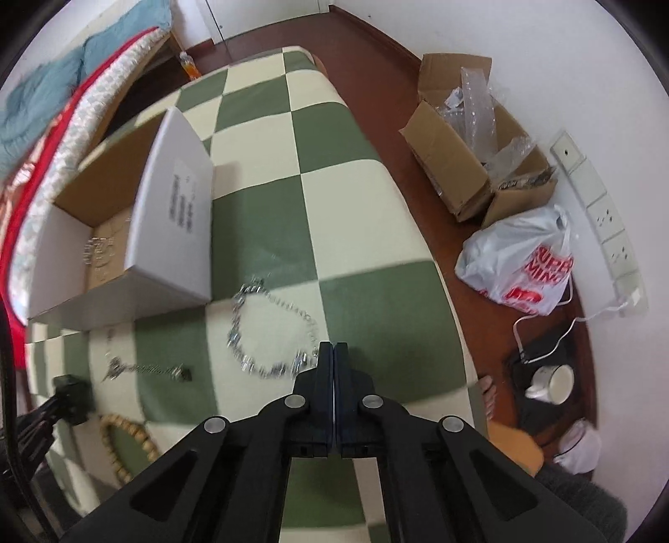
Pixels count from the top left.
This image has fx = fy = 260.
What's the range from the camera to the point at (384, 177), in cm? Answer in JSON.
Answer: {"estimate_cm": 16.8}
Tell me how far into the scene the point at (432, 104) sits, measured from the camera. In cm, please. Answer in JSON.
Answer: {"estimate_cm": 55.0}
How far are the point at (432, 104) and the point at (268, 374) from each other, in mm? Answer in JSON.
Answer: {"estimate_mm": 757}
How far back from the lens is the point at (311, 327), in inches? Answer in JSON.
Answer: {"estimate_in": 5.7}
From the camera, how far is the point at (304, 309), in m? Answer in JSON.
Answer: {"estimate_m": 0.149}
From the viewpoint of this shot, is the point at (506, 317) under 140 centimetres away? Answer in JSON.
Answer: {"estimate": true}
